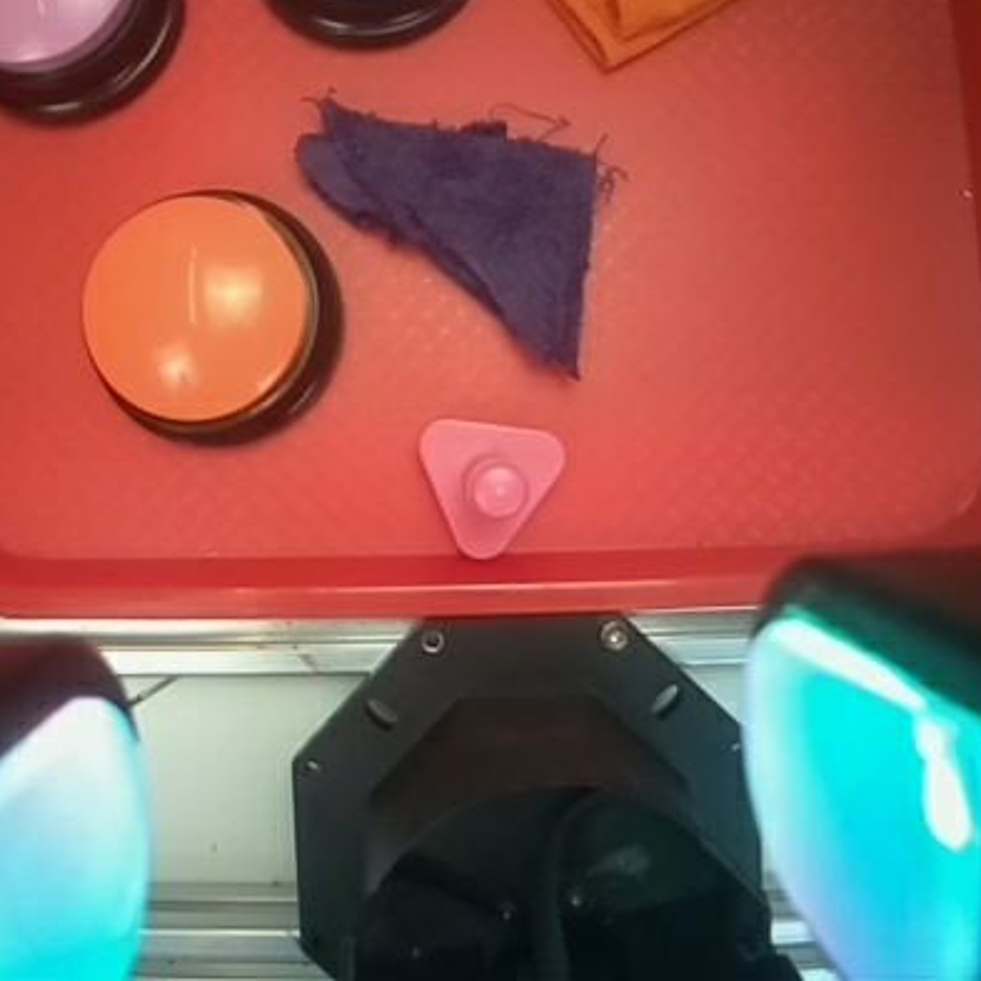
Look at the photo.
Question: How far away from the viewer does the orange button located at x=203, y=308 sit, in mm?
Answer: Roughly 251 mm

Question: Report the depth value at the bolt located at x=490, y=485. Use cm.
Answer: Roughly 27.0 cm

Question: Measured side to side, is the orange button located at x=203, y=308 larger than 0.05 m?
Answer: Yes

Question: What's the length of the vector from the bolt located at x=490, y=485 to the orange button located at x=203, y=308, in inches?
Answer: Roughly 4.2 in

